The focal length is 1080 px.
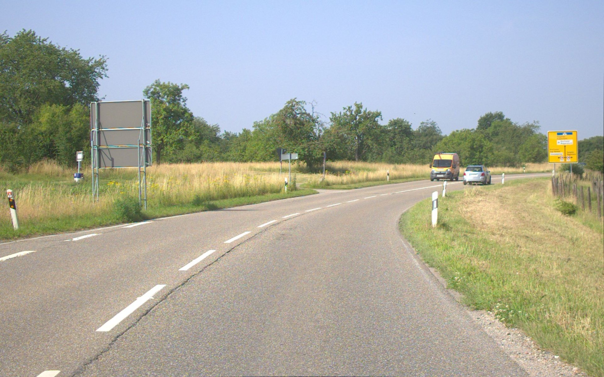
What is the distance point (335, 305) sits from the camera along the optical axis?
12.0 metres

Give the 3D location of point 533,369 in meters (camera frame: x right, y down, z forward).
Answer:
(1.82, 1.43, 8.39)

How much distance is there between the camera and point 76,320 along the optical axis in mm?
10711

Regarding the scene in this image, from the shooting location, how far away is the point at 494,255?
1748 cm

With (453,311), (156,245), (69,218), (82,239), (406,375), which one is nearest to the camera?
(406,375)

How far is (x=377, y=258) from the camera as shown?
60.4 ft

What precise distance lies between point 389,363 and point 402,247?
12.5m

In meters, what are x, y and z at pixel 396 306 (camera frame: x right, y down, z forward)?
(1.08, 1.35, 12.03)

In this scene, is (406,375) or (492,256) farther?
(492,256)

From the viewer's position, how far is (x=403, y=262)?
692 inches

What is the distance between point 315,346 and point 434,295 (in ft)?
13.2

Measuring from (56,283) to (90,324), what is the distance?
12.4 feet

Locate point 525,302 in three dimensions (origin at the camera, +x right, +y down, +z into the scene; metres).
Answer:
(2.29, 1.19, 10.96)

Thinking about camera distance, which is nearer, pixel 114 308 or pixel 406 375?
pixel 406 375

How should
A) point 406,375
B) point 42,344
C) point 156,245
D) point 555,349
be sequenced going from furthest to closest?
point 156,245
point 42,344
point 555,349
point 406,375

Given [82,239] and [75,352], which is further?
[82,239]

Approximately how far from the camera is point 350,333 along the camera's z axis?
9.98 m

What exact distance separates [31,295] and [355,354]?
5.25 m

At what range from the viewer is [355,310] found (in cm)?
1155

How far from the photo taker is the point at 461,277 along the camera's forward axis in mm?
14346

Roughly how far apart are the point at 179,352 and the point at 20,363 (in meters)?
1.27

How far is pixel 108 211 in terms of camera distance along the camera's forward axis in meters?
34.0

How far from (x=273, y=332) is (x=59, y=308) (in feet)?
9.26
